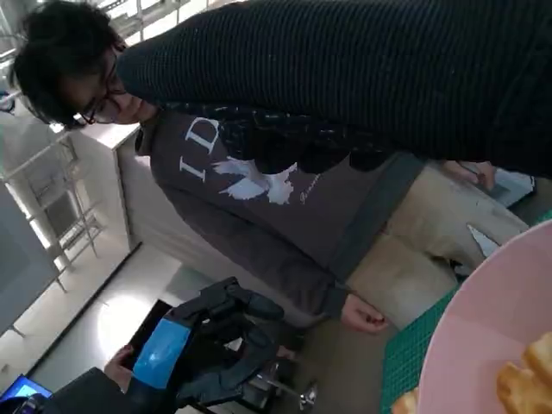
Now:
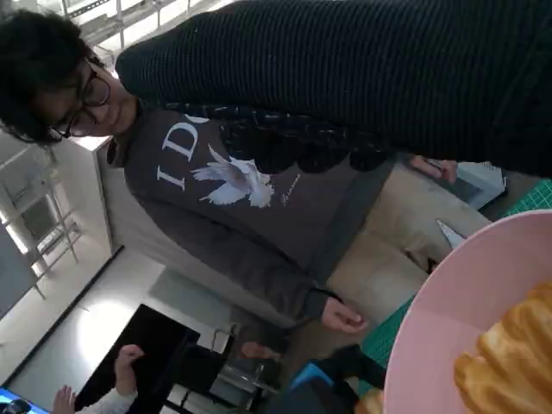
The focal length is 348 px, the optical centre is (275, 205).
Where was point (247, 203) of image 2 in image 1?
[266, 199]
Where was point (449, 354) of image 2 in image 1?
[488, 364]
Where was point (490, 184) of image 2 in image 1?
[518, 184]
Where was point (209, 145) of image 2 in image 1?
hidden
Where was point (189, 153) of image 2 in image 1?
[210, 145]
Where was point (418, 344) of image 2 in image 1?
[454, 352]
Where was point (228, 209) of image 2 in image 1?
[246, 203]
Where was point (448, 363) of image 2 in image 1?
[487, 374]
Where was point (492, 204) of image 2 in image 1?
[518, 204]
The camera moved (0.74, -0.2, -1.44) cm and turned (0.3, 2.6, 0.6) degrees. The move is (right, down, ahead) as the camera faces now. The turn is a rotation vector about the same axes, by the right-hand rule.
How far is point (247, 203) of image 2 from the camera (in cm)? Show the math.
Same point in image 1: (266, 199)
Lens distortion: small
Without the rotation = (266, 199) rotated by (-0.3, -2.6, -0.6) degrees = (250, 201)
Shift in x = 250 − 247 = 3 px, too small to triangulate
Depth by eye ≈ 58.3 cm
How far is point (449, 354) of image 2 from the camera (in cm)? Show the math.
Same point in image 1: (488, 364)
Lens distortion: small
Without the rotation = (488, 364) rotated by (-0.3, -2.6, -0.6) degrees = (469, 360)
Shift in x = 469 − 449 = 20 px
Pixels from centre = 469 − 275 = 194 px
Depth = (focal length × move right − pixels from centre × move ahead) / shift = (348 × 0.74 − 194 × (-1.44)) / 20 = (257.52 − (-279.36)) / 20 = 536.88 / 20 = 26.8 cm
